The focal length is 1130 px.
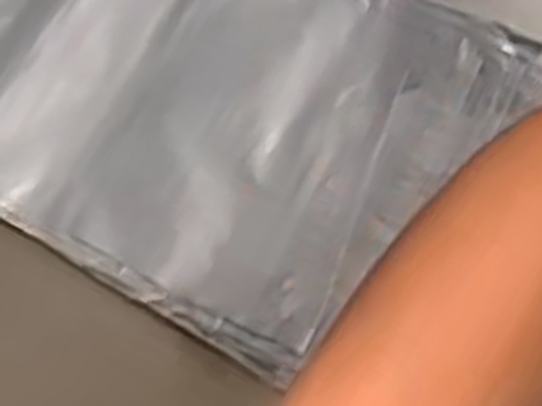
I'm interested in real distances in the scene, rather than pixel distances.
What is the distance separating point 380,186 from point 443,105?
65 millimetres

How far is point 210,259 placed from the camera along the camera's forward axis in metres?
0.682

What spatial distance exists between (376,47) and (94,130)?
18.5 cm

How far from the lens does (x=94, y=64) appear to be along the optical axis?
28.00 inches

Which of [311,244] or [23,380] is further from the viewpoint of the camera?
[23,380]

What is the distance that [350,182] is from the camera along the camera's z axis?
0.679 metres

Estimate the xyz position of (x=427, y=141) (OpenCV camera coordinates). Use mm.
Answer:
(95, -37, 685)

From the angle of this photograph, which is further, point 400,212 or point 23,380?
point 23,380

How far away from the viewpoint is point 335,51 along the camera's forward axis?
71.7 cm

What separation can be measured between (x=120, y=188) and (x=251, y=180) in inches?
3.15

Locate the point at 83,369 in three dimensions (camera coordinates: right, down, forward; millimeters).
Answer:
(-131, 115, 808)

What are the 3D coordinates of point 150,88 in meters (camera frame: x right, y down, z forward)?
(-0.076, -0.072, 0.712)

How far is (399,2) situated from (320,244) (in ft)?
0.548

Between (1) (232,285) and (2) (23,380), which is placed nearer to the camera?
(1) (232,285)

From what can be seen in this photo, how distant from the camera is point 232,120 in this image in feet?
2.327

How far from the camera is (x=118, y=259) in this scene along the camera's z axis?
67.5 cm

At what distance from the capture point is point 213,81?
28.17 inches

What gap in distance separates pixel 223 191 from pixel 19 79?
14.6 centimetres

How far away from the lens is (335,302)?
65.3 centimetres

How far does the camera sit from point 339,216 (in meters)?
0.677

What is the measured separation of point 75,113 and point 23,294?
0.162 m
